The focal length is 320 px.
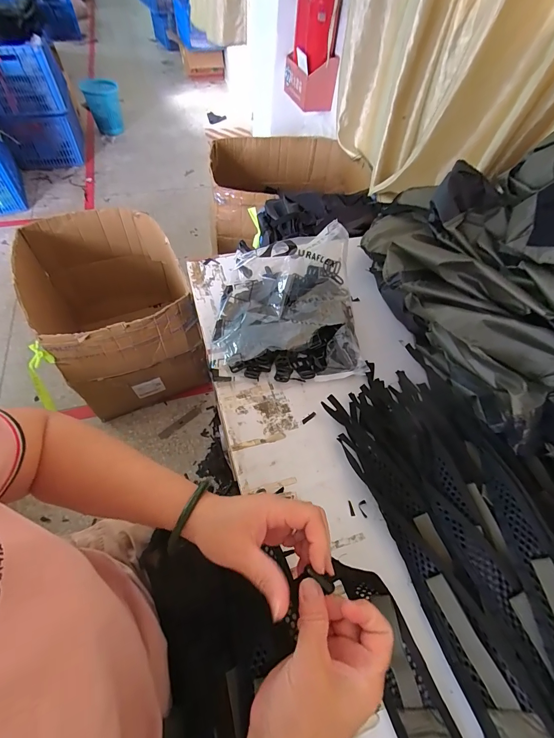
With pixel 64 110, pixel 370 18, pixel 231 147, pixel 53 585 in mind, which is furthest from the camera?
pixel 64 110

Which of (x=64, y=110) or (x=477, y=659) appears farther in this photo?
(x=64, y=110)

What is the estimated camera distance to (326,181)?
1637 mm

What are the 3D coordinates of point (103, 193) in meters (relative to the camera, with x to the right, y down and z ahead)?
(-1.130, -1.146, 2.091)

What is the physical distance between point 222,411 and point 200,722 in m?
0.349

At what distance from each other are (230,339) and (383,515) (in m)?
0.352

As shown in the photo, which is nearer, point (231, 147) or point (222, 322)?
point (222, 322)

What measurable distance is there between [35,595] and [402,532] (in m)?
0.381

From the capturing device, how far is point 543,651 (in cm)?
33.5

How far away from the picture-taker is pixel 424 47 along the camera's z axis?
3.071ft

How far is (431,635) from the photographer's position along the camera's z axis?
0.379 meters

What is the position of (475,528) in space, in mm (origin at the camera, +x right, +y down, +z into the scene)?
(242, 195, 392)

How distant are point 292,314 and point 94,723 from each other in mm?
527

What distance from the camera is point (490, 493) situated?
416 millimetres

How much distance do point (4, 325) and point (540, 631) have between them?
6.135ft

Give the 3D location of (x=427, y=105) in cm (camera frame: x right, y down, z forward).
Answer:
(49.1, -86.4, 105.2)

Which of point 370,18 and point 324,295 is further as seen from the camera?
point 370,18

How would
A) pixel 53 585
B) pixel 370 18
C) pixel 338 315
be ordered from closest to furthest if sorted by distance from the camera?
1. pixel 53 585
2. pixel 338 315
3. pixel 370 18

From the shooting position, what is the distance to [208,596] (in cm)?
39.7

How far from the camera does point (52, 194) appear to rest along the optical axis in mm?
1988

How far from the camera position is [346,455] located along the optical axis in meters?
0.482

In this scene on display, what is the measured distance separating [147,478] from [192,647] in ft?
0.699

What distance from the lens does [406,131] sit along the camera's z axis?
3.712 feet
